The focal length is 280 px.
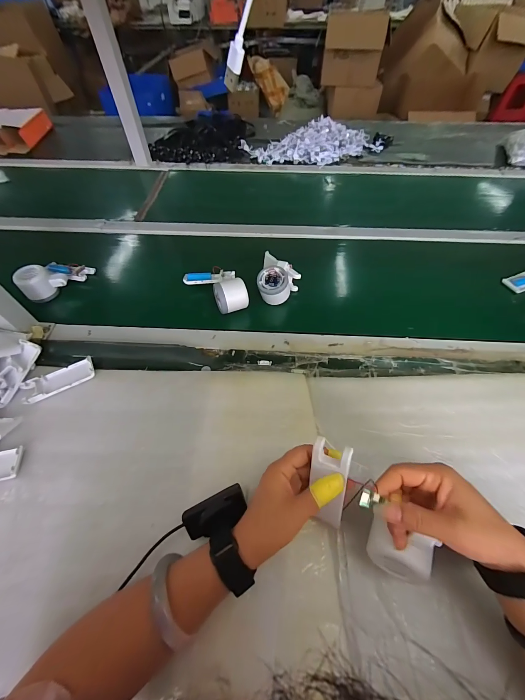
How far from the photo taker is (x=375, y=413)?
0.423m

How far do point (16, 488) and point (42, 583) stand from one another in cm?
12.0

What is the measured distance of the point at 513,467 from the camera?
381 mm

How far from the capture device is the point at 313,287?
0.825 meters

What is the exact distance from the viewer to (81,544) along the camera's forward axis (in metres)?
0.329

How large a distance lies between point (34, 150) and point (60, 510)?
1.265 m

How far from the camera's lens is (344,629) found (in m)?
0.286

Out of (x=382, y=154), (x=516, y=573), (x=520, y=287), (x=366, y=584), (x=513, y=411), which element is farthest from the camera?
(x=382, y=154)

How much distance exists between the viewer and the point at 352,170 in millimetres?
881

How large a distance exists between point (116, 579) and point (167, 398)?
215 millimetres

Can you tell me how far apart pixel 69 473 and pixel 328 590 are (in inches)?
13.80

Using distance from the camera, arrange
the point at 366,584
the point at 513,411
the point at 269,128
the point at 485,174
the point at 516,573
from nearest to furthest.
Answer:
the point at 516,573 < the point at 366,584 < the point at 513,411 < the point at 485,174 < the point at 269,128

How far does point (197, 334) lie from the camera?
19.86 inches

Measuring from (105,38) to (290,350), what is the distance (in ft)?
2.885

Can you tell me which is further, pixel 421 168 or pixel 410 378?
pixel 421 168

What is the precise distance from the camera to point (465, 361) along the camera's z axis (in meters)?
0.468

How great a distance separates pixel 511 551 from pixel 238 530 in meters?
0.239

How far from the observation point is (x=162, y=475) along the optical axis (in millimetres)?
372

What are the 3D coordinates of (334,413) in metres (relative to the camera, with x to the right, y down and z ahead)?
(0.108, 0.096, 0.421)

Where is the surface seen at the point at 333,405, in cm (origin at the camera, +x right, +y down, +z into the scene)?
(10.9, 8.5, 42.8)

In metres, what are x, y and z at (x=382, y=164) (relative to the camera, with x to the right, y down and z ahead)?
(0.385, -0.596, 0.899)

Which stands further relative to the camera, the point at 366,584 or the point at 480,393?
the point at 480,393

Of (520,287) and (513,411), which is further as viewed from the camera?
(520,287)
